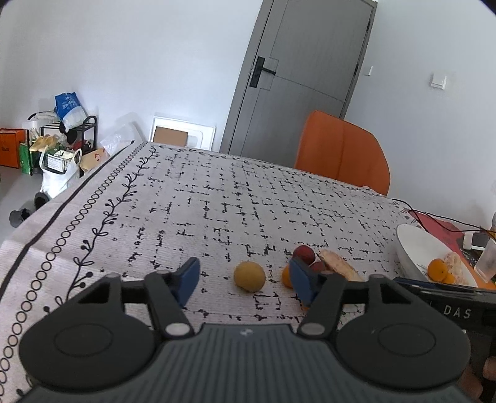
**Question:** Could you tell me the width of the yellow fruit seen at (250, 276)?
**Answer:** 2.9 cm wide.

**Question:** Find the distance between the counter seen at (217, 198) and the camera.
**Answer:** Looks like 31.3 cm.

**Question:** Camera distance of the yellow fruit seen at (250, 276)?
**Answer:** The yellow fruit seen at (250, 276) sits about 18.7 cm away.

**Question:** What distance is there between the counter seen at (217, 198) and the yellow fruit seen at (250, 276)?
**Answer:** Estimated: 14.9 cm.

